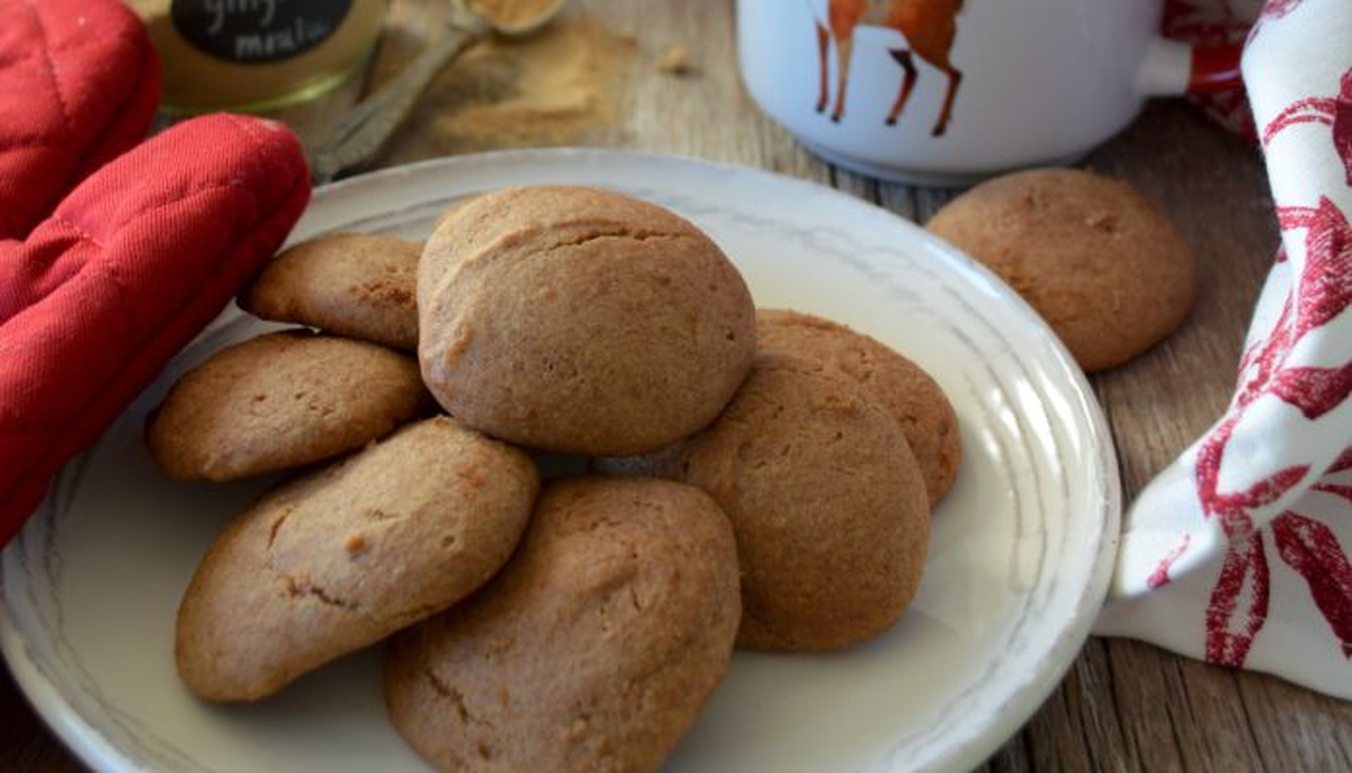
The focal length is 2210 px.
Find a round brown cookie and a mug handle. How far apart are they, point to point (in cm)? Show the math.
Round brown cookie: at (352, 557), depth ≈ 36.7 cm
Mug handle: at (1188, 68), depth ≈ 52.6 cm
Gap across the image ≈ 20.4 cm
Depth gap = 52.6 − 36.7 = 15.9 cm
Distance = √(gap across the image² + depth gap²) = √(20.4² + 15.9²) = 25.9 cm
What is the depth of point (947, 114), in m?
0.521
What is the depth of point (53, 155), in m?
0.456
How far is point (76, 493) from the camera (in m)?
0.415
